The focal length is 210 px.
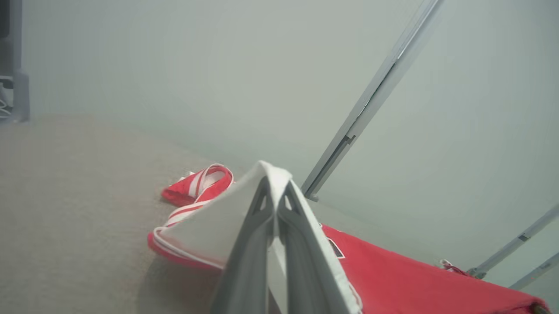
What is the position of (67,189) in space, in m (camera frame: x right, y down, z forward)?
(-0.232, 0.025, 0.227)

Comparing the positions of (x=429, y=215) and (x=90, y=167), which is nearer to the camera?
(x=90, y=167)

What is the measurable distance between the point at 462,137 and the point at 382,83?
0.35 m

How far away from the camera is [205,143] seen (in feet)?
2.30

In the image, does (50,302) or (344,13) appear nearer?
(50,302)

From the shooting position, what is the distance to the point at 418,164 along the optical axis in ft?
2.47

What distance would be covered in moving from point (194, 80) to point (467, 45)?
30.71 inches

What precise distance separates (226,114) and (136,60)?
283mm

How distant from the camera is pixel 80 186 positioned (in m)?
0.24

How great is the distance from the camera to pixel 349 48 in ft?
1.92

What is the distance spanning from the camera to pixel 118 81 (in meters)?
0.61

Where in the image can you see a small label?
(335,249)

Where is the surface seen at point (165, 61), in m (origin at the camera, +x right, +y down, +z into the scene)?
(-0.314, -0.294, 0.587)

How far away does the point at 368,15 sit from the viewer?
0.55 metres

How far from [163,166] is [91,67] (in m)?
0.52

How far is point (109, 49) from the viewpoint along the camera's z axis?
0.57 meters

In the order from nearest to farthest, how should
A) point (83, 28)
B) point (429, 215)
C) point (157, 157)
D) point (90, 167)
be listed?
1. point (90, 167)
2. point (157, 157)
3. point (83, 28)
4. point (429, 215)

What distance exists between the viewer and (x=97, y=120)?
1.213 feet
